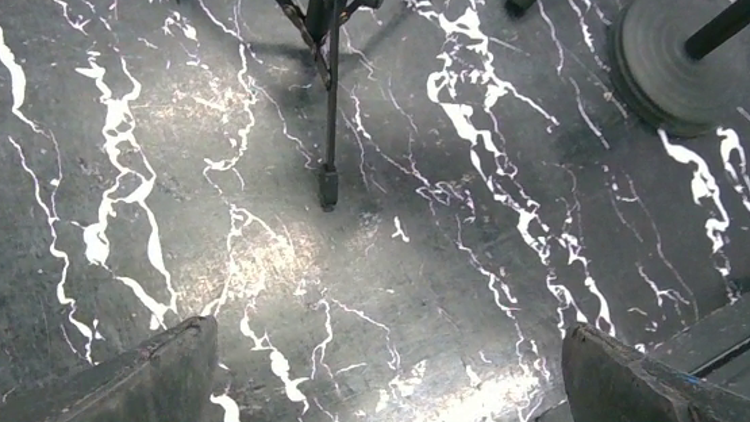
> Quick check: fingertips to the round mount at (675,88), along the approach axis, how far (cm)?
26.4 centimeters more.
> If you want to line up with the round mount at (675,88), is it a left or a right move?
Should be right.
